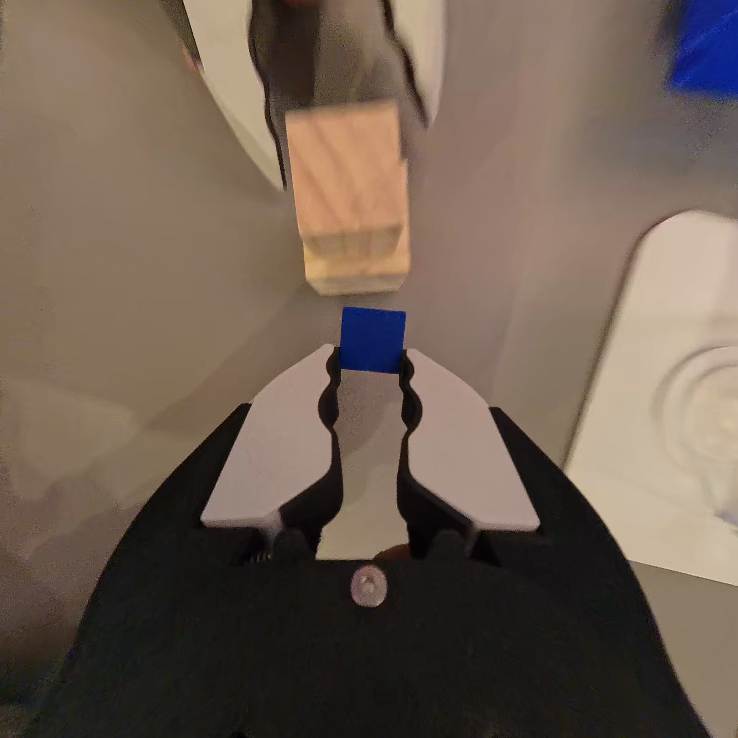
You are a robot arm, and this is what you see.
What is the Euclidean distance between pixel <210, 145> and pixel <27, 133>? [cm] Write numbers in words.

eleven centimetres

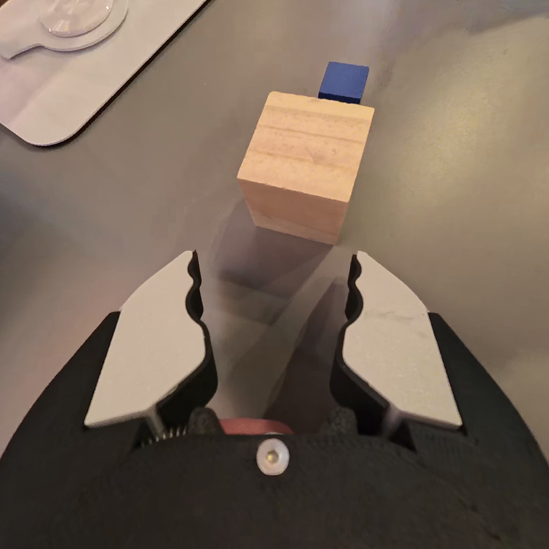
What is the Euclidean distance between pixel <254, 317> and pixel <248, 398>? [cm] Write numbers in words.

four centimetres

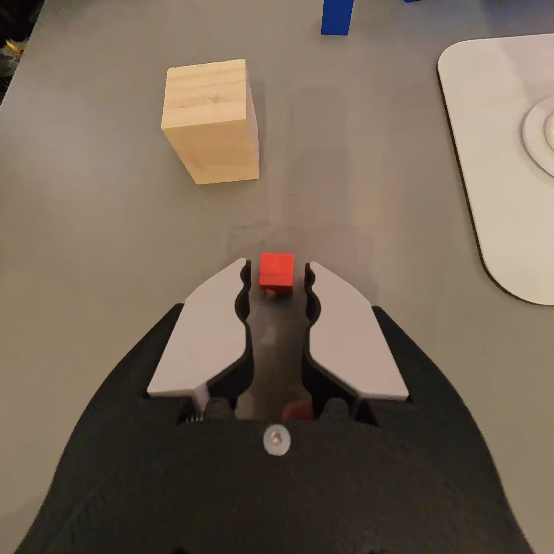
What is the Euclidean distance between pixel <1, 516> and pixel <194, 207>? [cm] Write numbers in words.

twenty-one centimetres

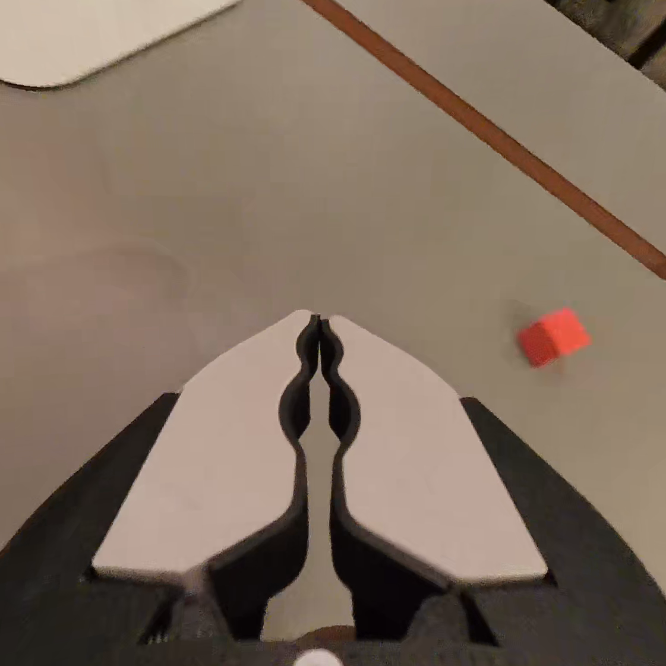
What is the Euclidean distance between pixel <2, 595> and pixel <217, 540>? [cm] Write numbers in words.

three centimetres

